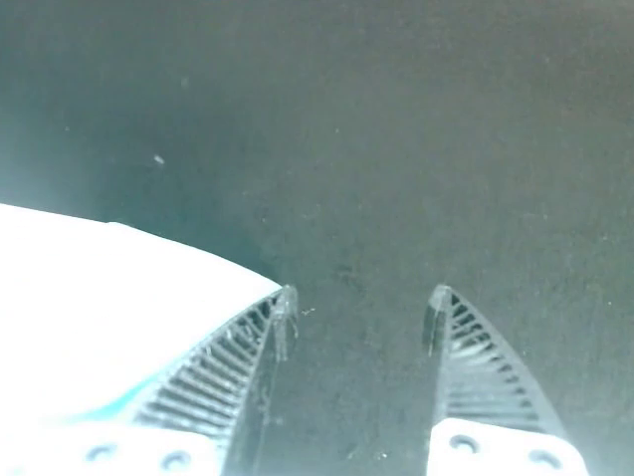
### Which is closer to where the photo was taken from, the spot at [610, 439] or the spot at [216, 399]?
In the comparison between the spot at [610, 439] and the spot at [216, 399], the closer to the camera is the spot at [216, 399].

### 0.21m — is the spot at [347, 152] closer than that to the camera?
nope

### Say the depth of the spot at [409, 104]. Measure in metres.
As far as I can tell, the spot at [409, 104] is 0.296m from the camera.

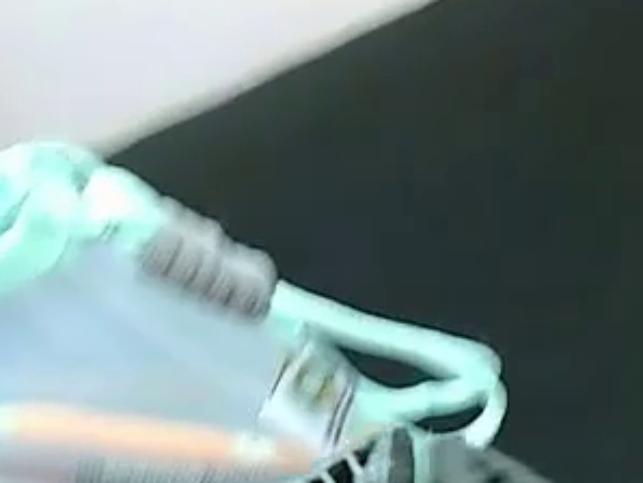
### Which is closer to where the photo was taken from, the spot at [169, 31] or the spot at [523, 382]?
In the comparison between the spot at [169, 31] and the spot at [523, 382], the closer to the camera is the spot at [523, 382].

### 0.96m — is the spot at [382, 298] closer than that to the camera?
yep

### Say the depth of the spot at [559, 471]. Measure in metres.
As far as I can tell, the spot at [559, 471] is 0.330m from the camera.

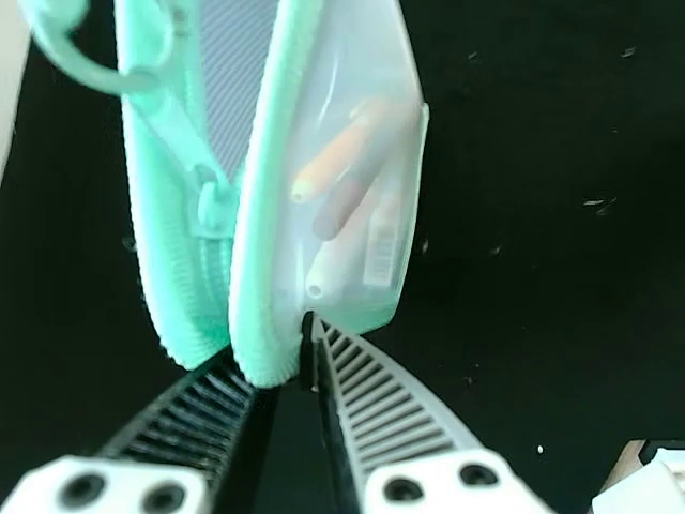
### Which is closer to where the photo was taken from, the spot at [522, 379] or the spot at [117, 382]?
In the comparison between the spot at [522, 379] and the spot at [117, 382], the closer to the camera is the spot at [522, 379].

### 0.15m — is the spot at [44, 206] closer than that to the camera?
nope

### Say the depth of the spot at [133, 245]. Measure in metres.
As far as I can tell, the spot at [133, 245] is 0.336m from the camera.

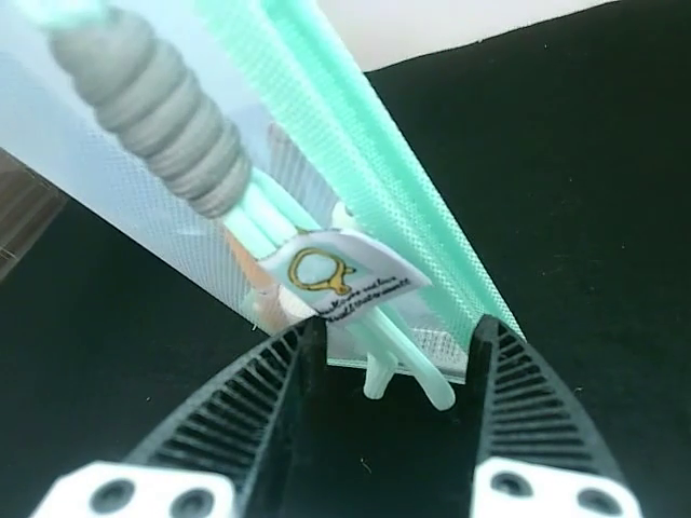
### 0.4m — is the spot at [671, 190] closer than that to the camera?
yep

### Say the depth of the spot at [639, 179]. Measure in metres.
As far as I can tell, the spot at [639, 179] is 0.240m from the camera.

